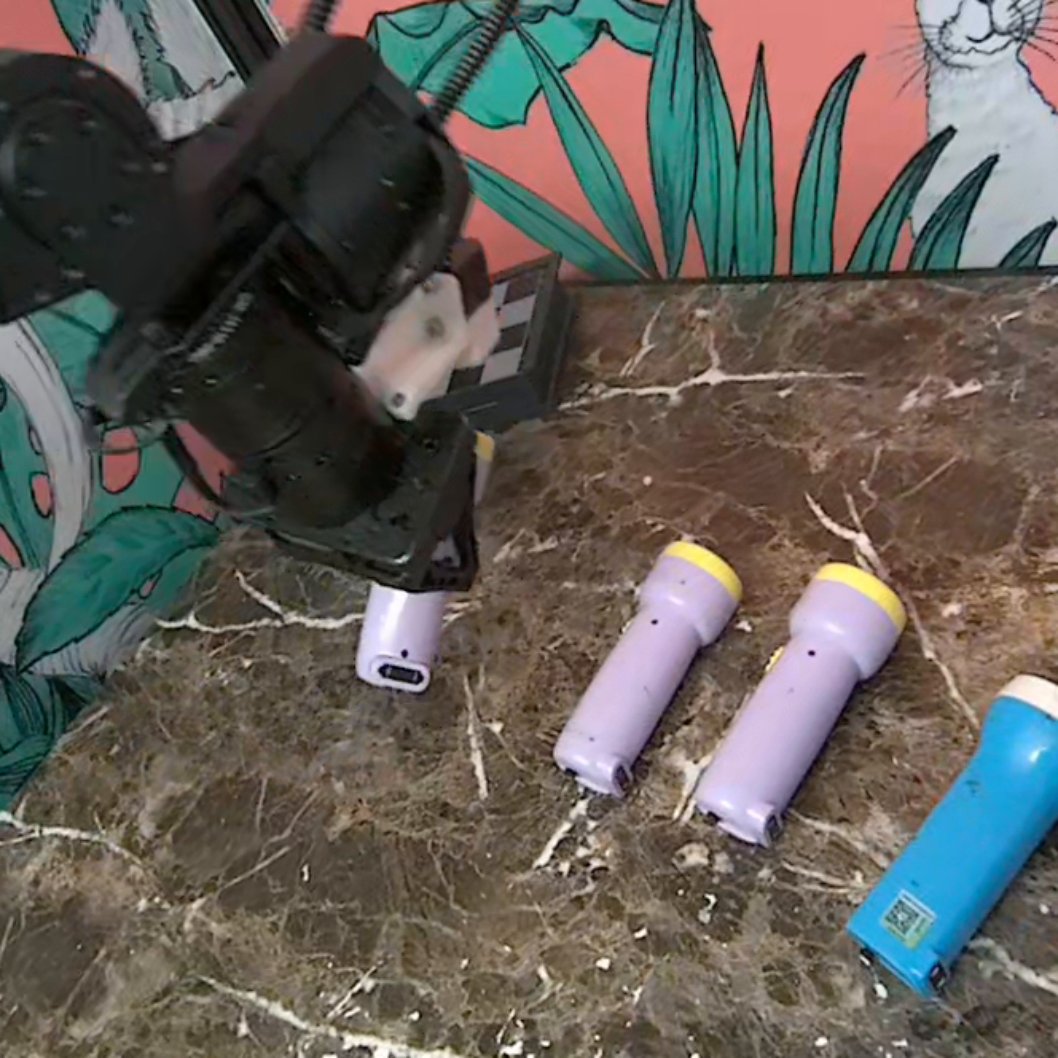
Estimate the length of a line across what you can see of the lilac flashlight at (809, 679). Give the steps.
Physical size ≈ 12.2 cm
Edge pixels: (718, 822), (875, 578)
Apparent size = √((875 - 718)² + (822 - 578)²) = 290 px
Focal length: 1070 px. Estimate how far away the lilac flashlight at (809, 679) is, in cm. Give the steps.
Distance from the camera = focal length × physical size / apparent size = 1070 × 12.2 / 290 = 45.0 cm
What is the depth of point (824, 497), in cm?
57.7
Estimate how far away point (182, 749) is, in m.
0.683
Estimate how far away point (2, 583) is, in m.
0.757
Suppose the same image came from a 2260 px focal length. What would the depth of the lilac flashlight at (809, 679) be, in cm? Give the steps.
Distance from the camera = focal length × physical size / apparent size = 2260 × 12.2 / 290 = 95.1 cm
